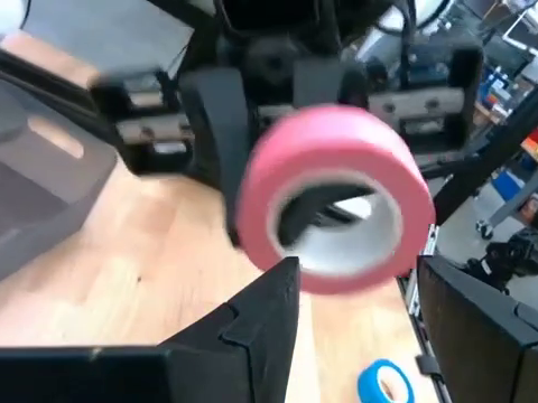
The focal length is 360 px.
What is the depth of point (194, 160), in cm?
20.0
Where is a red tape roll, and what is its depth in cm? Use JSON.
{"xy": [332, 146], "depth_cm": 9.9}
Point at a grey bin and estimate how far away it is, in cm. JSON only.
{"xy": [37, 169], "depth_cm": 35.5}
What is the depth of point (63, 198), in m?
0.356
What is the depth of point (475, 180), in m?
0.561
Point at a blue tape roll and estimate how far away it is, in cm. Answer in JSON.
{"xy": [377, 368], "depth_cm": 40.3}
